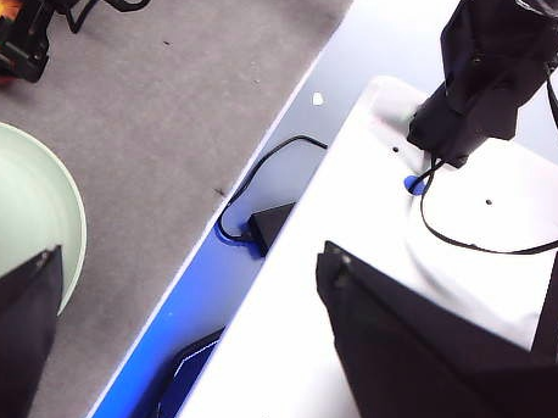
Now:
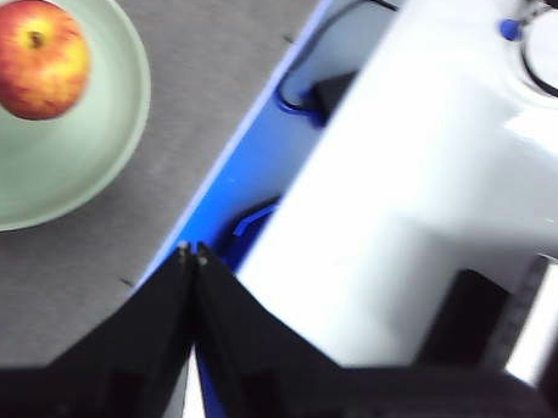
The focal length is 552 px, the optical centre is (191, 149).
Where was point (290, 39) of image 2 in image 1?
[222, 192]
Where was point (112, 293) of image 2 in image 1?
out of view
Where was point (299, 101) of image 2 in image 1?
[238, 233]
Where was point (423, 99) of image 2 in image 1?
hidden
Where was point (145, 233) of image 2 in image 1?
[77, 391]
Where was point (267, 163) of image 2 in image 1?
[209, 296]
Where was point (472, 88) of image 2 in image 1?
[385, 240]
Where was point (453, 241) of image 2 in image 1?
hidden
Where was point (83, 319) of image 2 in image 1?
out of view
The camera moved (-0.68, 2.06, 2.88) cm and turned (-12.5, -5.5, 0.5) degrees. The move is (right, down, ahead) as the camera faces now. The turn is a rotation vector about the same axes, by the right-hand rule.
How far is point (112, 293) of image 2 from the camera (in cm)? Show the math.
Match in image 1: out of view, so can't triangulate
Estimated depth: about 36.4 cm
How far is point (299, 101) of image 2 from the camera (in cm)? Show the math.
Match in image 1: (238, 233)
Lens distortion: small
With the camera's turn undone = (238, 233) rotated by (12.5, 5.5, -0.5) degrees = (292, 111)
Parallax in y = 111 - 101 = 10 px
Pixels from centre = 111 - 149 = -38 px
Depth = (focal length * move down - pixels from centre * move ahead) / parallax = (552 * 2.06 - (-38) * 2.88) / 10 = (1137.12 - (-109.44)) / 10 = 1246.56 / 10 = 124.7 cm
